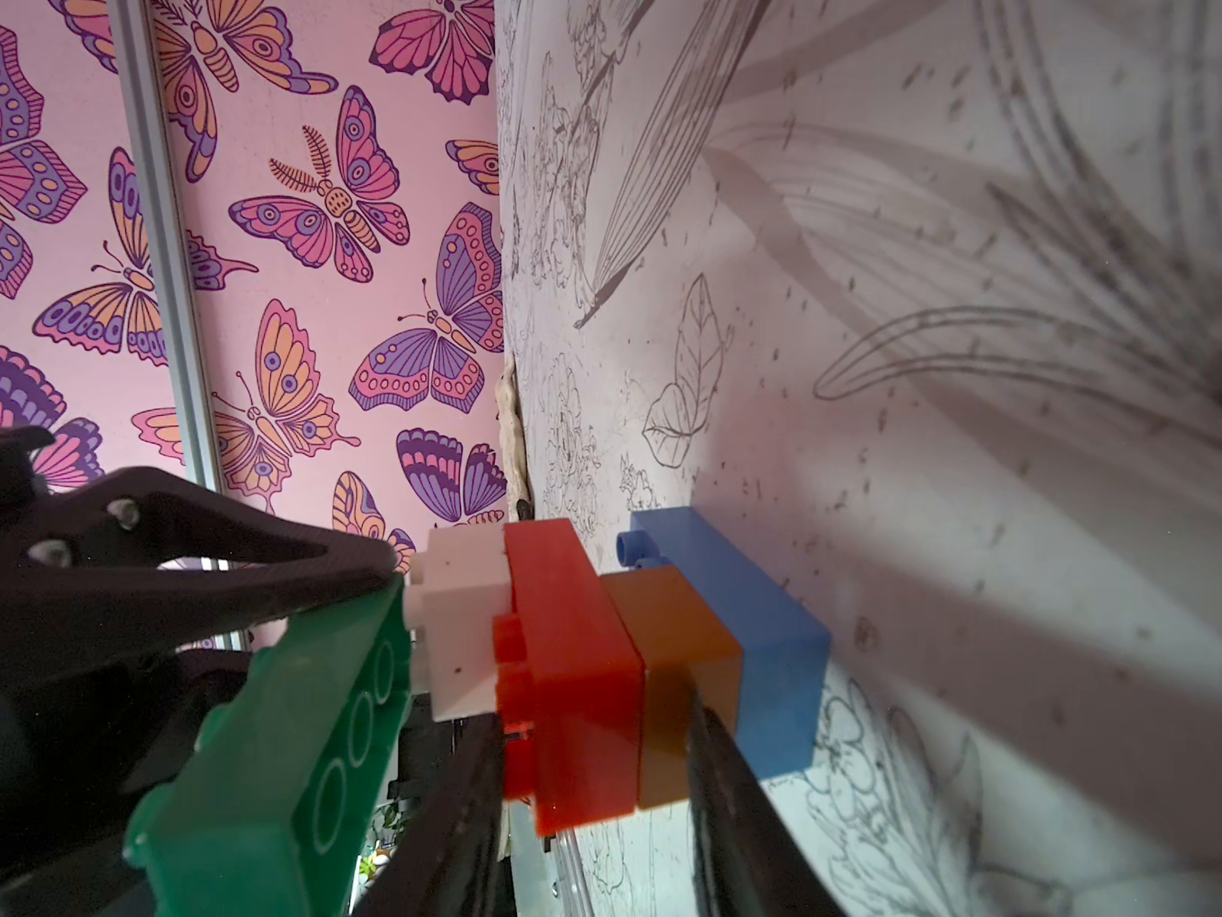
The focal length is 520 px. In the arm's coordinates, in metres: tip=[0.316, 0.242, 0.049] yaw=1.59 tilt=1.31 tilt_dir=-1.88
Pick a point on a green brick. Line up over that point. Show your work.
Green brick: at (243, 838)
Where the gripper would land: (598, 742)
Offset right in the image ≈ 0.010 m (measured parallel to the ground, though from here the point appears left of the landing spot)
Offset up in the image ≈ 0.004 m
Image right, in the arm's axes = (cos(yaw), sin(yaw)) = (cos(1.59), sin(1.59)) = (-0.019, 1.000)
Image up, in the arm's axes = (-sin(yaw), cos(yaw)) = (-1.000, -0.019)
Move = offset right · image right + offset up · image up = 0.010 · (-0.019, 1.000) + 0.004 · (-1.000, -0.019) = (-0.004, 0.010) m
New position = tip + move = (0.316, 0.242) + (-0.004, 0.010) = (0.312, 0.252) m
Length of the move = √((-0.004)² + 0.010²) = 0.011 m
Lined up before moving (within 0.02 m)? 0.011 < 0.02, so yes
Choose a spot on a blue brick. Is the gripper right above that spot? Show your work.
Blue brick: at (783, 638)
Where the gripper would land: (598, 742)
Offset right in the image ≈ 0.003 m
Offset up in the image ≈ 0.016 m
Image right, in the arm's axes = (cos(yaw), sin(yaw)) = (cos(1.59), sin(1.59)) = (-0.019, 1.000)
Image up, in the arm's axes = (-sin(yaw), cos(yaw)) = (-1.000, -0.019)
Move = offset right · image right + offset up · image up = 0.003 · (-0.019, 1.000) + 0.016 · (-1.000, -0.019) = (-0.016, 0.003) m
New position = tip + move = (0.316, 0.242) + (-0.016, 0.003) = (0.300, 0.245) m
Length of the move = √((-0.016)² + 0.003²) = 0.016 m
Lined up (within 0.02 m)? 0.016 < 0.02, so yes
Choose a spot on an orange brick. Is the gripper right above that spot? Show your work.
Orange brick: at (691, 654)
Where the gripper would land: (598, 742)
Offset right in the image ≈ 0.002 m
Offset up in the image ≈ 0.015 m
Image right, in the arm's axes = (cos(yaw), sin(yaw)) = (cos(1.59), sin(1.59)) = (-0.019, 1.000)
Image up, in the arm's axes = (-sin(yaw), cos(yaw)) = (-1.000, -0.019)
Move = offset right · image right + offset up · image up = 0.002 · (-0.019, 1.000) + 0.015 · (-1.000, -0.019) = (-0.015, 0.002) m
New position = tip + move = (0.316, 0.242) + (-0.015, 0.002) = (0.301, 0.244) m
Length of the move = √((-0.015)² + 0.002²) = 0.015 m
Lined up (within 0.02 m)? 0.015 < 0.02, so yes
